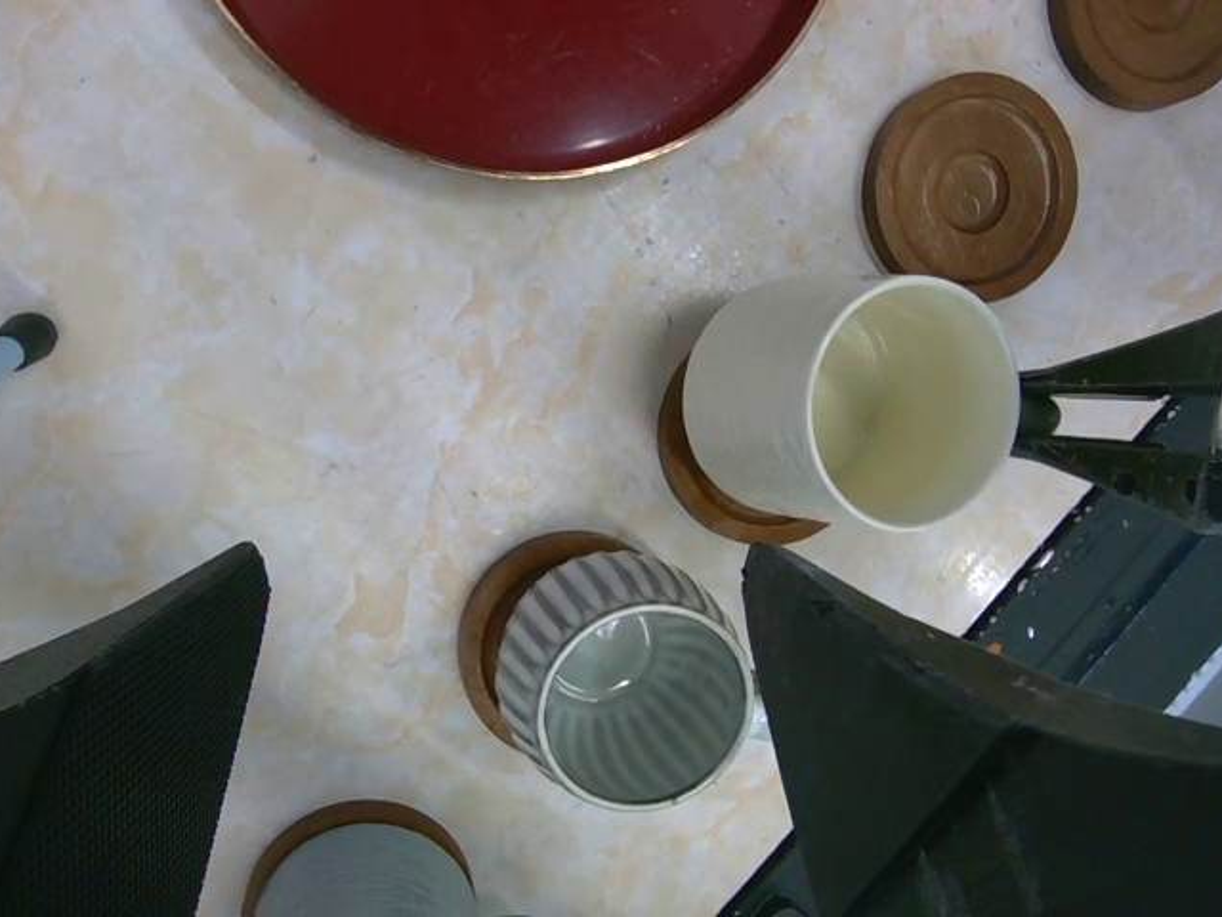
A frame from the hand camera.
Range to the brown coaster near (x=970, y=157), in cm? Roughly is fine.
Answer:
Approx. 40 centimeters
Before I do anything, I need to know how wide the ribbed grey cup near (x=634, y=749) is. [cm] Roughly is fine.
Answer:
Approx. 10 centimeters
